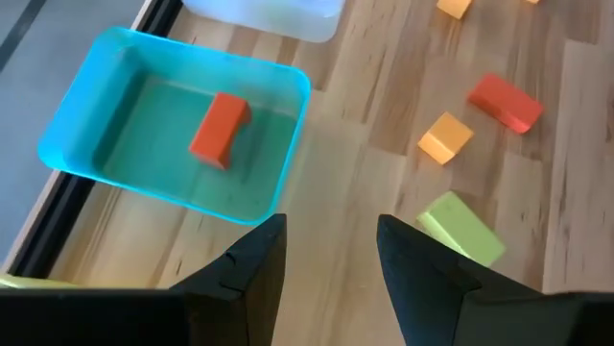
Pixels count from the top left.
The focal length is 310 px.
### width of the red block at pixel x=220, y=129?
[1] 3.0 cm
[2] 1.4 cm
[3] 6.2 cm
1

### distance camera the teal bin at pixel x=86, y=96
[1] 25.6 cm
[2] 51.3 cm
1

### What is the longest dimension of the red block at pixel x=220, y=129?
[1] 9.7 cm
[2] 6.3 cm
2

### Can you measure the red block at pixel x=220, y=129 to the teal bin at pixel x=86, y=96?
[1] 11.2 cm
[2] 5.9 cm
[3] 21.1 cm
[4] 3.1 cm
1

